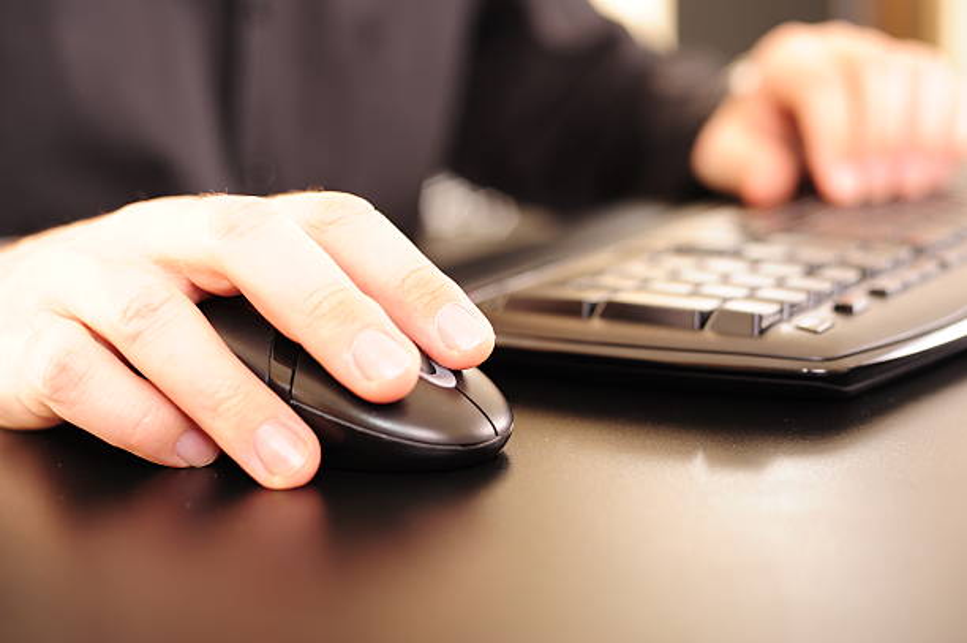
Question: Whats the length of the mouse button @ (397, 416)
Options: 5.5 centimetres | 17.3 centimetres | 3.1 centimetres | 9.7 centimetres
Answer: 5.5 centimetres

Question: Please, the length of the keyboard key @ (661, 308)?
Options: 3.5 centimetres | 7.7 centimetres
Answer: 3.5 centimetres

Question: distance from the mouse button @ (397, 416) to the computer mouse @ (362, 424)? Report lengths in cm.
Answer: 1.0 centimetres

